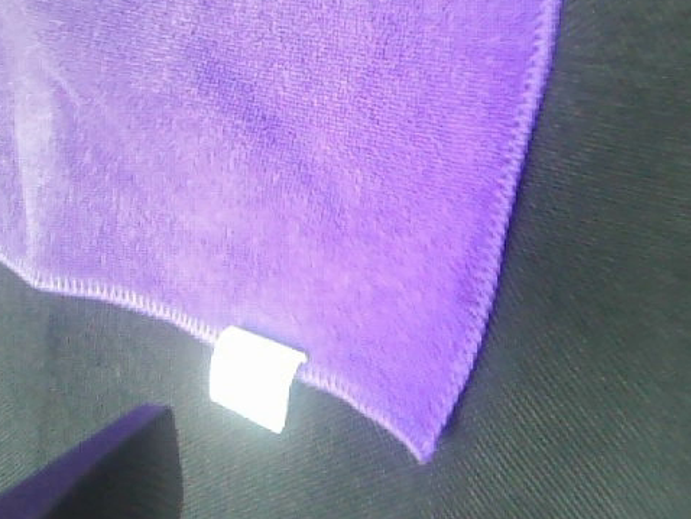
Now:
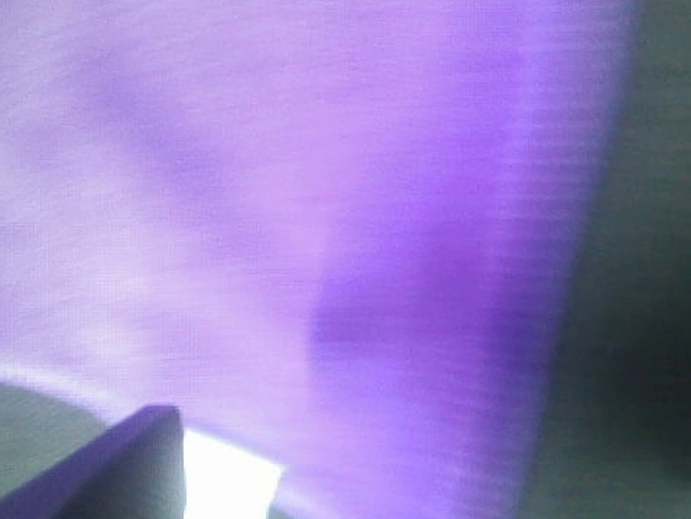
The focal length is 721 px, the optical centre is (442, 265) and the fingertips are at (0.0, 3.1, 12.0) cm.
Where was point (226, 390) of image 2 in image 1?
[270, 298]
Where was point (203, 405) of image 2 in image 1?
[251, 311]
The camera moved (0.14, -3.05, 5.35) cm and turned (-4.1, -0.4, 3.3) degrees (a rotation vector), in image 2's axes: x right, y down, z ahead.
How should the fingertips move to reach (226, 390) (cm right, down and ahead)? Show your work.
In image 1: (270, 298)
Lens distortion: small
Without the rotation = (270, 298) rotated by (4.1, 0.4, -3.3) degrees = (276, 256)
Disparity in y = 256 - 390 = -134 px
Pixels from centre = 256 - 265 = -9 px
Depth = (focal length × move down - pixels from centre × move ahead) / disparity = (721 × (-3.05) - (-9) × 5.35) / (-134) = (-2199.05 - (-48.15)) / (-134) = -2150.9 / (-134) = 16.1 cm
Right of the camera = (x - centre x) × depth / focal length = (226 - 442) × 16.1 / 721 = -4.8 cm
Down from the camera = (y - centre y) × depth / focal length = (390 - 265) × 16.1 / 721 = 2.8 cm
Offset = (right, down, depth) - fingertips = (-4.8, 2.8, 16.1) - (0.0, 3.1, 12.0) = (-4.8, -0.3, 4.1) cm
Is that point where the fingertips would close? no
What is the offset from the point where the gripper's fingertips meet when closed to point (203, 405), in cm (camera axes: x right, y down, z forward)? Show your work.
In image 1: (251, 311)
Lens distortion: small
Without the rotation = (251, 311) rotated by (4.1, 0.4, -3.3) degrees = (258, 270)
Disparity in y = 270 - 405 = -135 px
Pixels from centre = 270 - 265 = 5 px
Depth = (focal length × move down - pixels from centre × move ahead) / disparity = (721 × (-3.05) - 5 × 5.35) / (-135) = (-2199.05 - 26.75) / (-135) = -2225.8 / (-135) = 16.5 cm
Right of the camera = (x - centre x) × depth / focal length = (203 - 442) × 16.5 / 721 = -5.5 cm
Down from the camera = (y - centre y) × depth / focal length = (405 - 265) × 16.5 / 721 = 3.2 cm
Offset = (right, down, depth) - fingertips = (-5.5, 3.2, 16.5) - (0.0, 3.1, 12.0) = (-5.5, 0.1, 4.5) cm
Is that point where the fingertips would close? no
